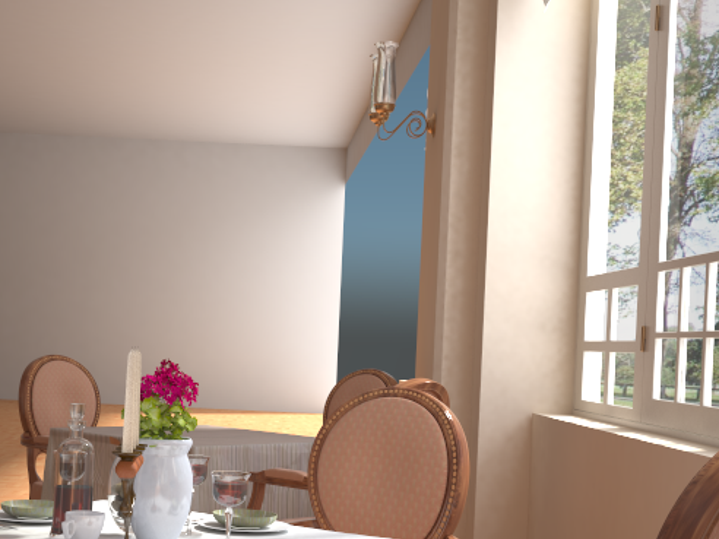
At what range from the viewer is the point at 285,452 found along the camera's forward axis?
4.38 meters

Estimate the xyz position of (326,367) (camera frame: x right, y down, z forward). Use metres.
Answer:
(-0.50, 1.47, 19.44)

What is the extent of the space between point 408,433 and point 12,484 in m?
6.16

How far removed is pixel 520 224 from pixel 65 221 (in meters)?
15.1

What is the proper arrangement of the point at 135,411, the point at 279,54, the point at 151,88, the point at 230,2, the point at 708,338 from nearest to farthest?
the point at 135,411 → the point at 708,338 → the point at 230,2 → the point at 279,54 → the point at 151,88

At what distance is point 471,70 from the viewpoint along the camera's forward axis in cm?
516

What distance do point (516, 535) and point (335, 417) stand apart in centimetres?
212

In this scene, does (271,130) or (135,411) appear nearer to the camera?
(135,411)

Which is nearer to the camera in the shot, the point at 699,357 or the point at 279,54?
the point at 699,357

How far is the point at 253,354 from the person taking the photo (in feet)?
63.5

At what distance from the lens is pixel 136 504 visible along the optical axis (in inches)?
79.7

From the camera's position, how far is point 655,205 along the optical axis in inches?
160

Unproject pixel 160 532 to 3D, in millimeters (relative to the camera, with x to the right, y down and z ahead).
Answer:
(-317, 418, 2025)

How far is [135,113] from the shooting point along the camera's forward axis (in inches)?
678

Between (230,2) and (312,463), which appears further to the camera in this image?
(230,2)

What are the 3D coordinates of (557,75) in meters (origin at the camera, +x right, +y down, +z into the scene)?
(0.74, -0.73, 5.00)

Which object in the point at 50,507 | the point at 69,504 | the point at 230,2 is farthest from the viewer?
the point at 230,2

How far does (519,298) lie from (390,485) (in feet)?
7.14

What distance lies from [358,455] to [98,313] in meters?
16.7

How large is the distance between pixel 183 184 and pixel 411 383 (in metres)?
15.8

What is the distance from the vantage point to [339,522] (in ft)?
9.52

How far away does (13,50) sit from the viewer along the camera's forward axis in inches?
537

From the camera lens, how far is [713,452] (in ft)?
10.6
